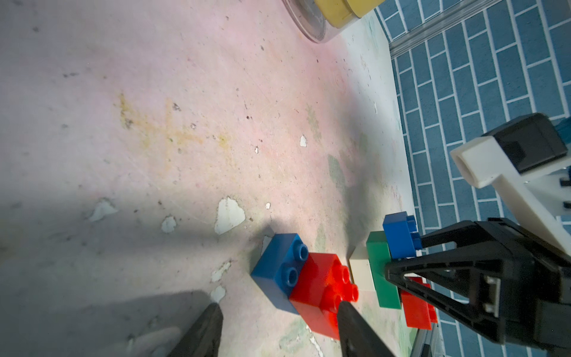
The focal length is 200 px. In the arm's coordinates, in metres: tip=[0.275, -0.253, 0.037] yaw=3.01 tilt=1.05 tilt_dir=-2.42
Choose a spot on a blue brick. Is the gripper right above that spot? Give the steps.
Blue brick: at (276, 270)
Going straight down, the gripper lands at: (246, 296)
Gap right in the image: about 0.005 m
Gap up in the image: about 0.013 m
Image right, in the arm's axes = (cos(yaw), sin(yaw)) = (cos(3.01), sin(3.01)) = (-0.991, 0.131)
Image up, in the arm's axes = (-sin(yaw), cos(yaw)) = (-0.131, -0.991)
Move = gap right * image right + gap up * image up = 0.005 * (-0.991, 0.131) + 0.013 * (-0.131, -0.991) = (-0.007, -0.012) m
Target = tip + move = (0.275, -0.253) + (-0.007, -0.012) = (0.268, -0.265) m
Length of the move = sqrt((-0.007)^2 + (-0.012)^2) = 0.014 m
Lined up (within 0.02 m)? 0.014 < 0.02, so yes
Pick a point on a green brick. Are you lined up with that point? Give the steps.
Green brick: at (377, 246)
Going straight down, the gripper lands at: (246, 296)
Gap right in the image: about 0.133 m
Gap up in the image: about 0.024 m
Image right, in the arm's axes = (cos(yaw), sin(yaw)) = (cos(3.01), sin(3.01)) = (-0.991, 0.131)
Image up, in the arm's axes = (-sin(yaw), cos(yaw)) = (-0.131, -0.991)
Move = gap right * image right + gap up * image up = 0.133 * (-0.991, 0.131) + 0.024 * (-0.131, -0.991) = (-0.135, -0.006) m
Target = tip + move = (0.275, -0.253) + (-0.135, -0.006) = (0.140, -0.259) m
Length of the move = sqrt((-0.135)^2 + (-0.006)^2) = 0.135 m
Lined up (within 0.02 m)? 0.135 >= 0.02, so no
